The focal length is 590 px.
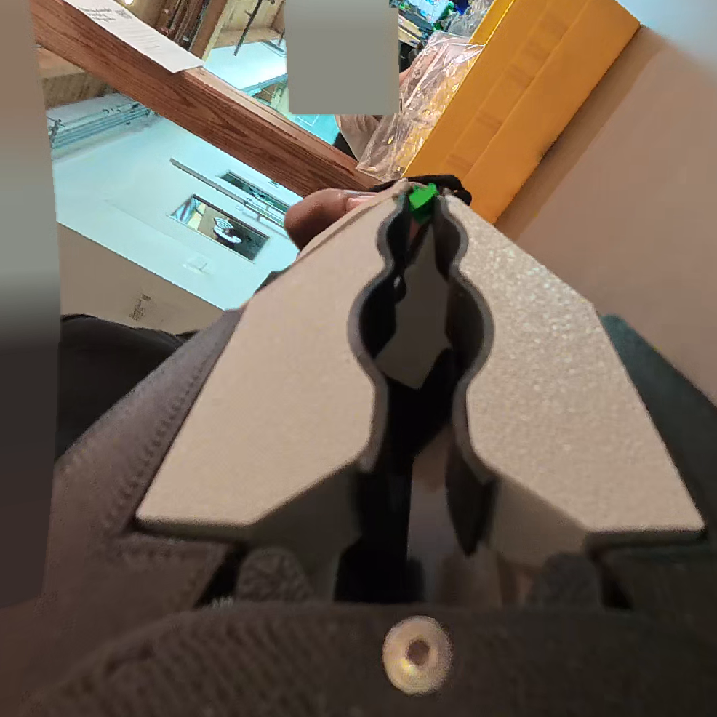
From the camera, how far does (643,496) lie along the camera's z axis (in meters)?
0.068

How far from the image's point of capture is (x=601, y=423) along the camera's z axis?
0.075m

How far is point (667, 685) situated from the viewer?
0.052 meters

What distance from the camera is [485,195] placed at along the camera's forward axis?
1.702 feet

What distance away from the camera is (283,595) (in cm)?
6.4

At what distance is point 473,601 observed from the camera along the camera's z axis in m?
0.289

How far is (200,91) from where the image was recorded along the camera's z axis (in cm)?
186.5

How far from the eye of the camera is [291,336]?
0.092m

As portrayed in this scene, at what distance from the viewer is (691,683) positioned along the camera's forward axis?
0.051 metres
